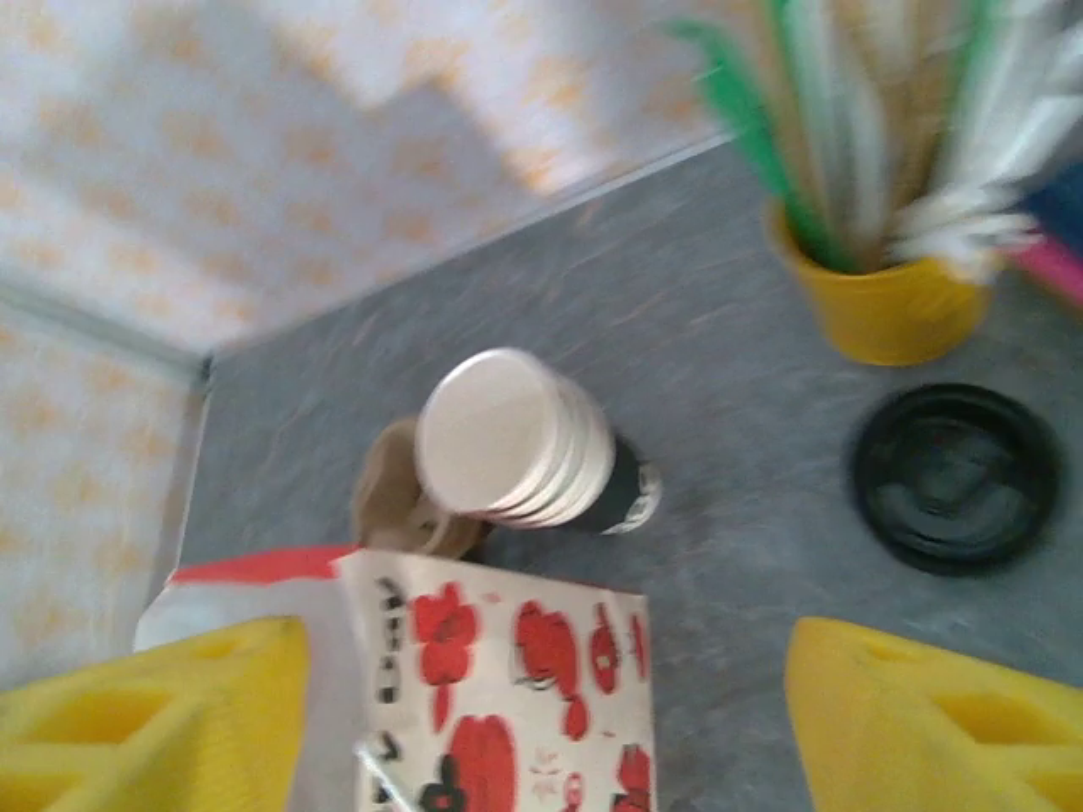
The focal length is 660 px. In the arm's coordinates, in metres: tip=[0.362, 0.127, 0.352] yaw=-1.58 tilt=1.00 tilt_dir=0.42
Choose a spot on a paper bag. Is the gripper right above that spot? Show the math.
Paper bag: pixel (505, 689)
Where the gripper would land: (894, 680)
Gap right in the image ≈ -0.133 m
Gap up in the image ≈ -0.004 m
Image right, in the arm's axes = (cos(yaw), sin(yaw)) = (cos(-1.58), sin(-1.58)) = (-0.009, -1.000)
Image up, in the arm's axes = (-sin(yaw), cos(yaw)) = (1.000, -0.009)
Move = gap right * image right + gap up * image up = -0.133 * (-0.009, -1.000) + (-0.004) * (1.000, -0.009) = (-0.003, 0.133) m
Goal = tip + move = (0.362, 0.127) + (-0.003, 0.133) = (0.359, 0.260) m
Length of the move = sqrt((-0.003)^2 + 0.133^2) = 0.133 m
Lined up (within 0.02 m)? 0.133 >= 0.02, so no
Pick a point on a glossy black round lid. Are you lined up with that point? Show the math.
Glossy black round lid: pixel (956, 466)
Where the gripper would land: (894, 680)
Gap right in the image ≈ 0.053 m
Gap up in the image ≈ 0.095 m
Image right, in the arm's axes = (cos(yaw), sin(yaw)) = (cos(-1.58), sin(-1.58)) = (-0.009, -1.000)
Image up, in the arm's axes = (-sin(yaw), cos(yaw)) = (1.000, -0.009)
Move = gap right * image right + gap up * image up = 0.053 * (-0.009, -1.000) + 0.095 * (1.000, -0.009) = (0.095, -0.054) m
Goal = tip + move = (0.362, 0.127) + (0.095, -0.054) = (0.457, 0.073) m
Length of the move = sqrt(0.095^2 + (-0.054)^2) = 0.109 m
Lined up (within 0.02 m)? 0.109 >= 0.02, so no
